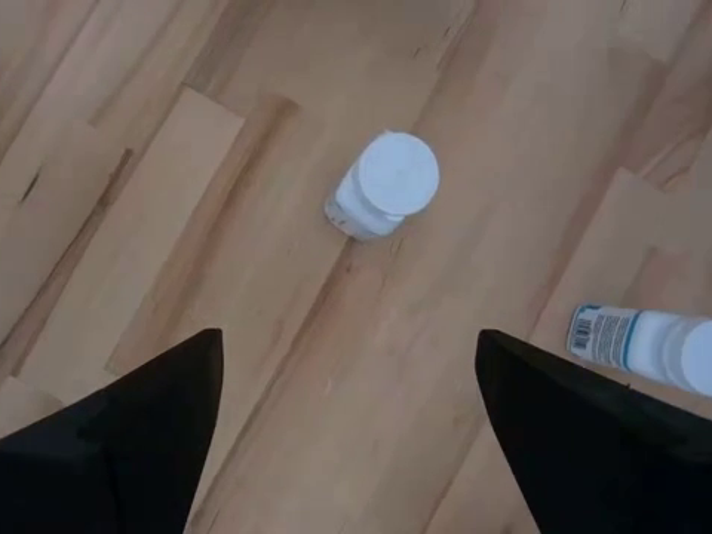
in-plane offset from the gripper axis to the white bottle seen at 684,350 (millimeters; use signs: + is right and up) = [179, -66]
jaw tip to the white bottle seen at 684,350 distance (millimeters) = 225
